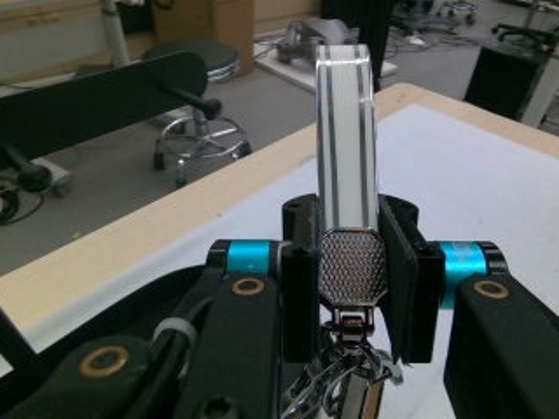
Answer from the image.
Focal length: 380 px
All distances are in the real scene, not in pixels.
the point at x=531, y=68 distance from the point at x=460, y=37:
161.6 cm
the point at x=240, y=130 camera distance:
157.9 cm
Distance (the point at x=495, y=320, the point at x=388, y=123):
52.5 cm
straight-line distance the point at x=240, y=130 to the point at x=558, y=254:
135.2 cm
